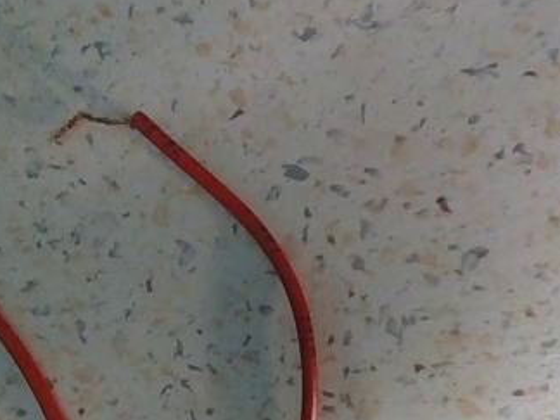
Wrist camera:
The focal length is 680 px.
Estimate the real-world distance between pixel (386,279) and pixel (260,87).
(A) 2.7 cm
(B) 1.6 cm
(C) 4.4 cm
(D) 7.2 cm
C
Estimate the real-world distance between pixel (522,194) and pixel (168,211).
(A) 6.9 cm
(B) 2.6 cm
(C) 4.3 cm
A
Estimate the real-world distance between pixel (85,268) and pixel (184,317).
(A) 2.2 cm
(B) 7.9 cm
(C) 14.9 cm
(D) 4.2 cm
A
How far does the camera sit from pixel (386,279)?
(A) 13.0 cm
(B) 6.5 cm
A
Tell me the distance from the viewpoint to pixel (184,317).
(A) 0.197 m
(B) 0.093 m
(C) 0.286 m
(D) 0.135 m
D
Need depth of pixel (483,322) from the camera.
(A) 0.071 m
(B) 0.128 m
B
